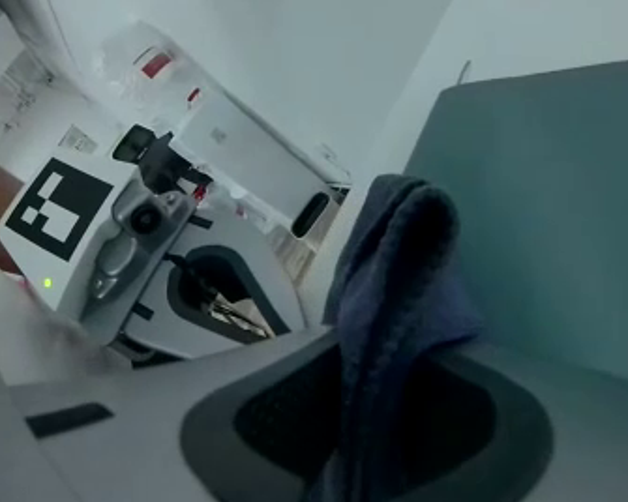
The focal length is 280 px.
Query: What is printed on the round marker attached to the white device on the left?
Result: The marker is square, with a black-and-white pattern.
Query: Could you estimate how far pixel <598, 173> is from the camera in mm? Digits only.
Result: 70
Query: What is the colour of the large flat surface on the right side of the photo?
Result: Muted teal green.
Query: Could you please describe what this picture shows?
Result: A tilted view shows a folded dark cloth at a pale gripper with dark-rimmed openings, beside a large flat panel, with a white device bearing a black-and-white marker on the left.
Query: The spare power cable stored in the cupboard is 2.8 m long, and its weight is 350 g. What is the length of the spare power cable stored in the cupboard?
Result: 2.8 m
